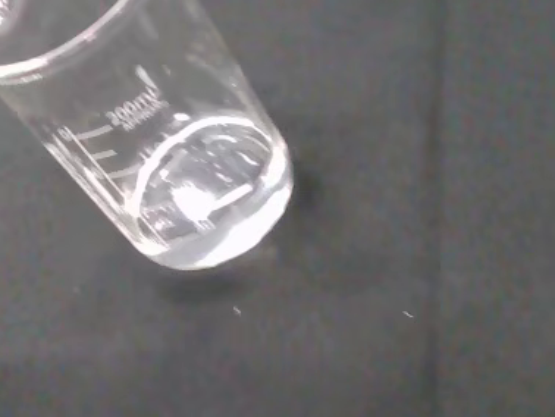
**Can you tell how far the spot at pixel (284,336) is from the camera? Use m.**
0.268 m

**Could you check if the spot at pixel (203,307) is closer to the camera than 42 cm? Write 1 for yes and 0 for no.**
1

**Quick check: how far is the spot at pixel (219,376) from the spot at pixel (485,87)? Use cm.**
12.8 cm

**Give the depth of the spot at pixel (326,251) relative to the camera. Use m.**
0.281 m

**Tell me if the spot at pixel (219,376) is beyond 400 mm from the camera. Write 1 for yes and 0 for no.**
0

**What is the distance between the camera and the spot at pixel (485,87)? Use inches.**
11.7 in

